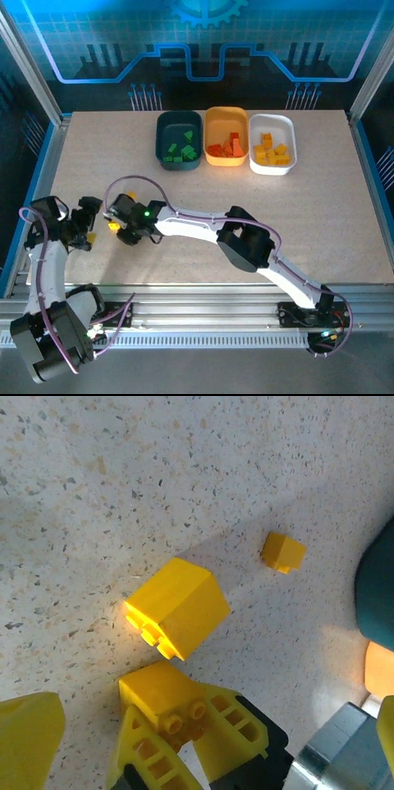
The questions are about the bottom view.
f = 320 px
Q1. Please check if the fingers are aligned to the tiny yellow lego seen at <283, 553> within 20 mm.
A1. no

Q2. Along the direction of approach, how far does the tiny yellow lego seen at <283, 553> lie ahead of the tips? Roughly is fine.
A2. Ignoring sideways offset, the tiny yellow lego seen at <283, 553> is ahead of the fingertips along the gripper's axis by 0.15 m.

